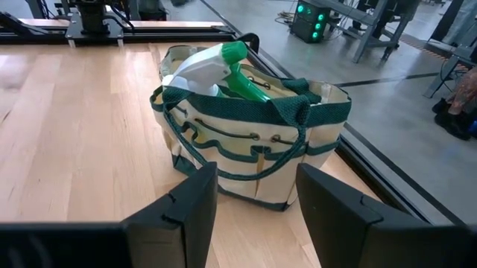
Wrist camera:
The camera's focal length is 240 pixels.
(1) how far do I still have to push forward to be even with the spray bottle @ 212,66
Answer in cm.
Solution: 12
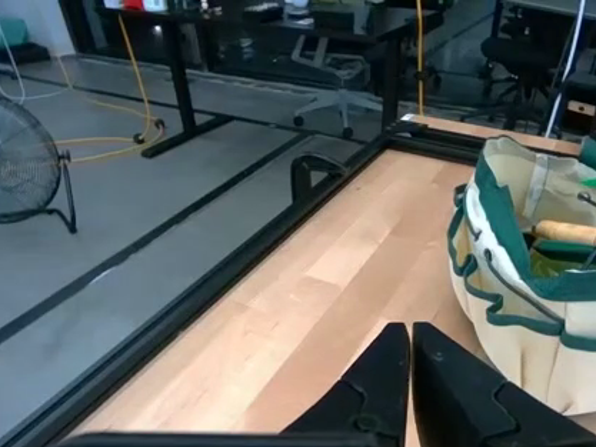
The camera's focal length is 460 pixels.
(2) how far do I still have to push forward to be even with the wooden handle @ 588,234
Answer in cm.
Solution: 20
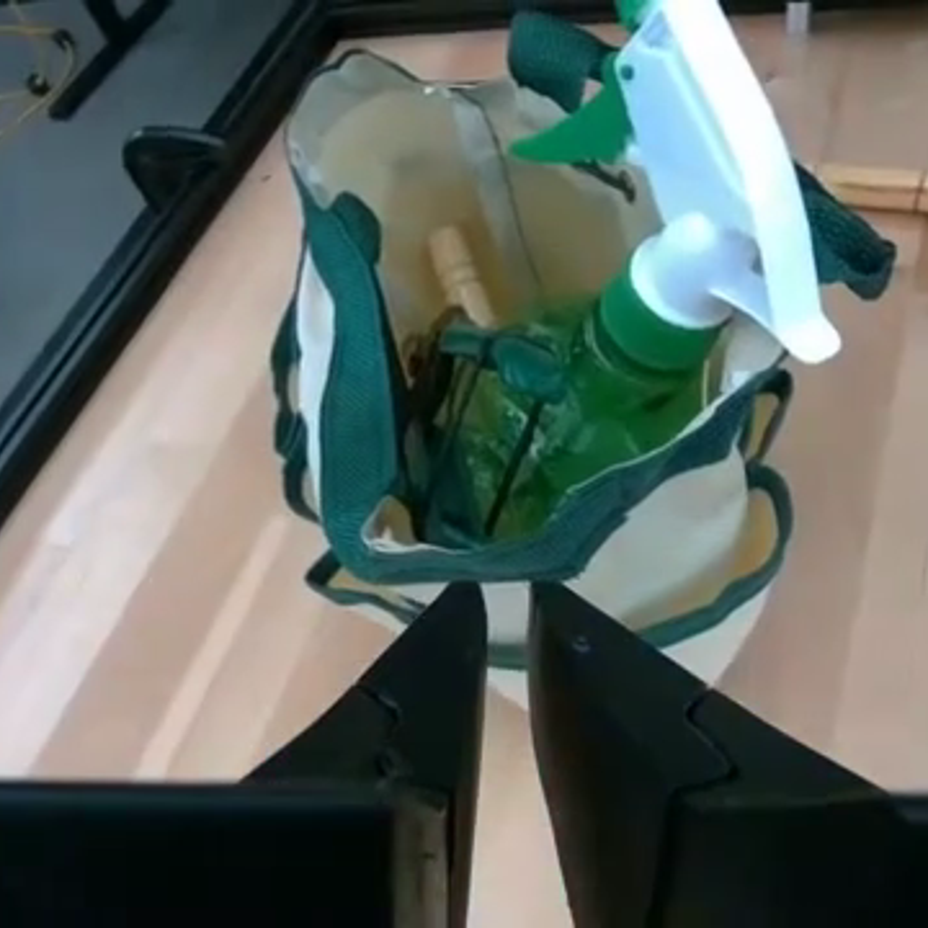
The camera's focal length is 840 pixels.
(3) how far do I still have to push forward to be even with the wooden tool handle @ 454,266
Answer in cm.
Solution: 24
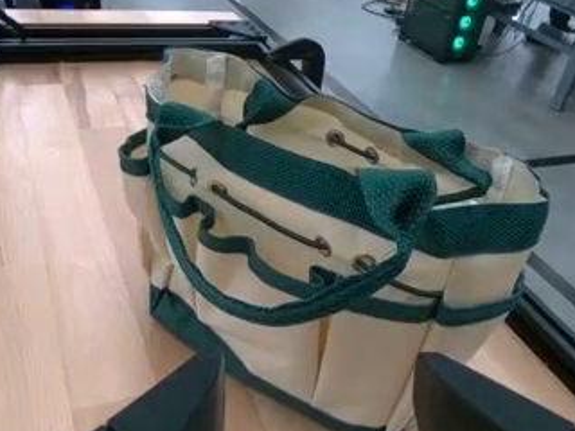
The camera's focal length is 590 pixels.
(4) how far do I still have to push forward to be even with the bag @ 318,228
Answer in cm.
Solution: 13
